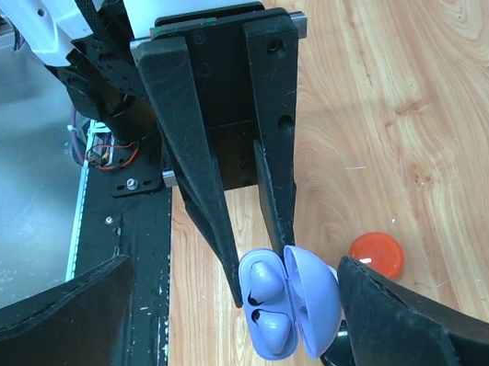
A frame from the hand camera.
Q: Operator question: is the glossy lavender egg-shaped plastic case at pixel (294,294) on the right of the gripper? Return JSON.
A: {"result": true}
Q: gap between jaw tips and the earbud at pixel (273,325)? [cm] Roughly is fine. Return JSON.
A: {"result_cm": 3}
